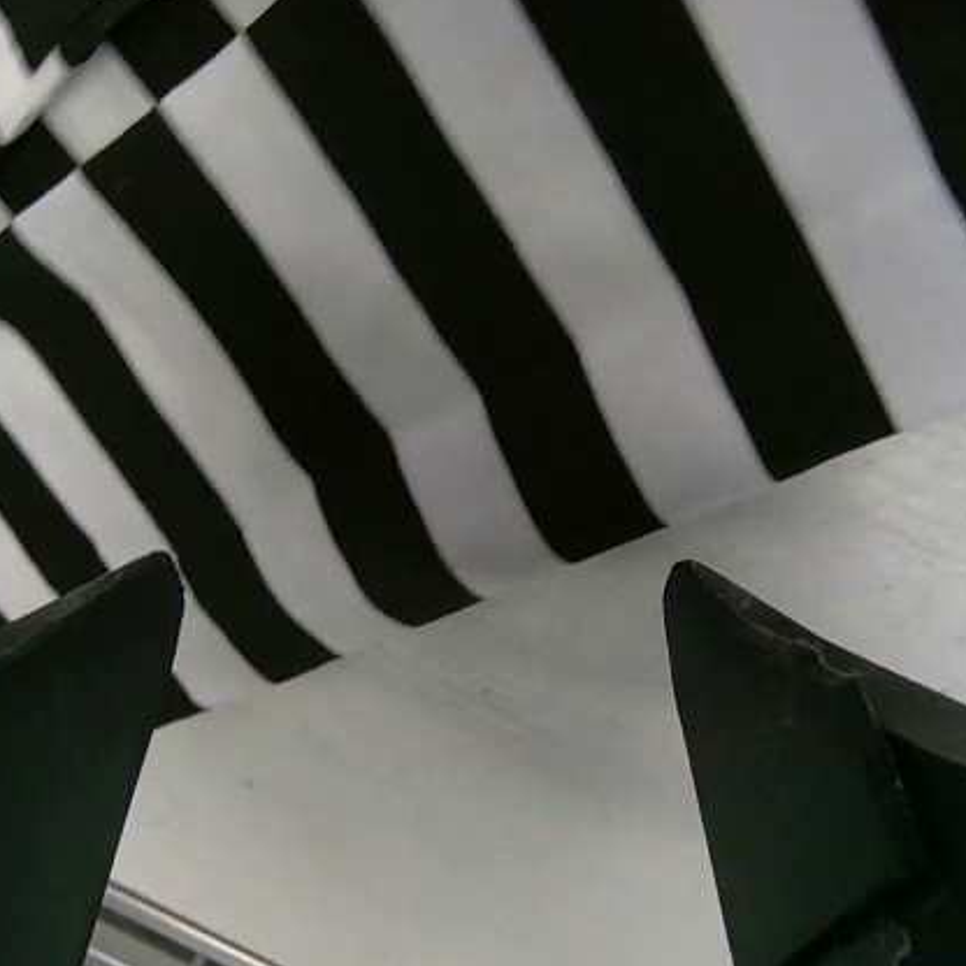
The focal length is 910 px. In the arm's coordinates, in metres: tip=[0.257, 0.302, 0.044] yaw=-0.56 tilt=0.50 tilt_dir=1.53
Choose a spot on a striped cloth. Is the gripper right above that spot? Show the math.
Striped cloth: pixel (372, 261)
Spot straight below the gripper: (463, 508)
Error right in the image: about -0.016 m
Error up in the image: about 0.046 m
Image right, in the arm's axes = (cos(yaw), sin(yaw)) = (cos(-0.56), sin(-0.56)) = (0.847, -0.531)
Image up, in the arm's axes = (-sin(yaw), cos(yaw)) = (0.531, 0.847)
Move = error right * image right + error up * image up = -0.016 * (0.847, -0.531) + 0.046 * (0.531, 0.847) = (0.011, 0.047) m
New position = tip + move = (0.257, 0.302) + (0.011, 0.047) = (0.268, 0.349) m
Length of the move = sqrt(0.011^2 + 0.047^2) = 0.048 m
Lined up (within 0.02 m)? 0.048 >= 0.02, so no
